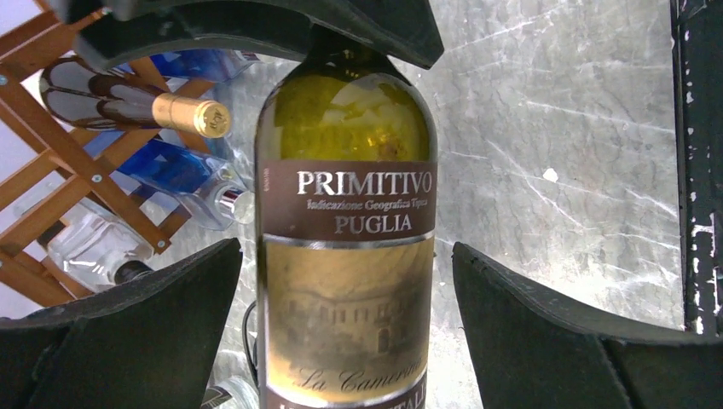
If one person said the wine bottle @ column 347, row 135 is left of the black cap @ column 134, row 268 and another said the black cap @ column 134, row 268 is left of the wine bottle @ column 347, row 135, which claim would be wrong, the second claim or the first claim? -> The first claim.
Which side edge of the image, right or left, would the wine rack @ column 36, row 43 reach if pushed sideways along the longest route out? -> Right.
If you rotated the image a half turn, which side of the black cap @ column 134, row 268 would the wine bottle @ column 347, row 135 be on, right or left? -> Left.
